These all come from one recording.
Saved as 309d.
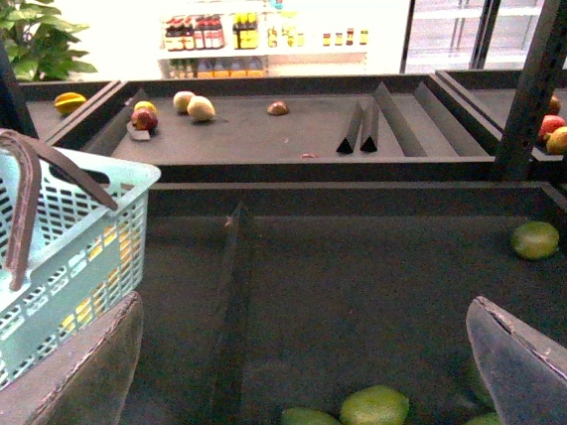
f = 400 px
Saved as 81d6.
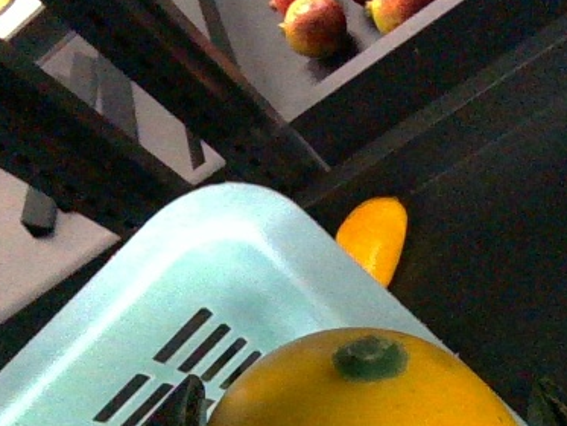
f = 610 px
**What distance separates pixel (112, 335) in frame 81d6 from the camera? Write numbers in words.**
eight inches

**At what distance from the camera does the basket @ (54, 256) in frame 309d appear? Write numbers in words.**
fourteen inches

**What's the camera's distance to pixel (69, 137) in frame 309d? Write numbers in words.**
forty-six inches

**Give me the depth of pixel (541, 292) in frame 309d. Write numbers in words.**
twenty-six inches

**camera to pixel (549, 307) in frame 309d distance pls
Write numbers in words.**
twenty-five inches

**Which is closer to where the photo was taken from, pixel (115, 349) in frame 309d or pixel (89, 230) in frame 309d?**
pixel (115, 349) in frame 309d

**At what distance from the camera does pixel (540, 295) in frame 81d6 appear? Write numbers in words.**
twenty inches

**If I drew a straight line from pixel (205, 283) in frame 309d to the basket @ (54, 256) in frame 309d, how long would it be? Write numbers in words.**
thirteen inches

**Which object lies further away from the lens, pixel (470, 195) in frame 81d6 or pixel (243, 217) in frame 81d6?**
pixel (470, 195) in frame 81d6

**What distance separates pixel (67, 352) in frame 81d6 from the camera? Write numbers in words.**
seven inches

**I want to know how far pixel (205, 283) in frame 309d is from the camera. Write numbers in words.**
twenty-seven inches

